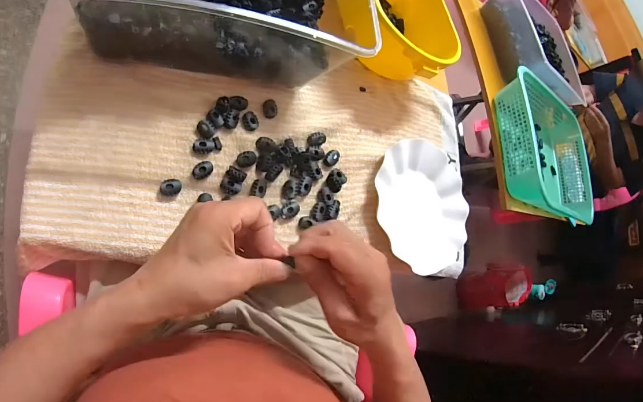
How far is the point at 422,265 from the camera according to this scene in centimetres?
46.7

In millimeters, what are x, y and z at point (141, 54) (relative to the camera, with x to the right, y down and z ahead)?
(-187, -164, 326)

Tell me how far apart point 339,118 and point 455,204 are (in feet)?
0.753

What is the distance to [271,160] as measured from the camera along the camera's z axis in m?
0.392

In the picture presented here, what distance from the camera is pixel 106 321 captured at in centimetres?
21.5

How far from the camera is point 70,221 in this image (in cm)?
28.1

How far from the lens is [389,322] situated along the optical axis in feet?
0.973

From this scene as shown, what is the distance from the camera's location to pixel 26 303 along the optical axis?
0.781 feet

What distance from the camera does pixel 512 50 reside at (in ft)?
2.427

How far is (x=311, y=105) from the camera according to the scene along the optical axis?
443mm

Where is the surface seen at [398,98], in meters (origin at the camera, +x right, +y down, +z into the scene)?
(0.122, -0.159, 0.528)

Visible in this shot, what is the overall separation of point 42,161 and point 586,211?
1.105m

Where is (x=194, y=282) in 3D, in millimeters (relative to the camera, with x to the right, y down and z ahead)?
(-91, 58, 240)

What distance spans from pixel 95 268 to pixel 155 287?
5.90 inches

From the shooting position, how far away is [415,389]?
33.3 centimetres

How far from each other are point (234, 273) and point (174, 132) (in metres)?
0.183
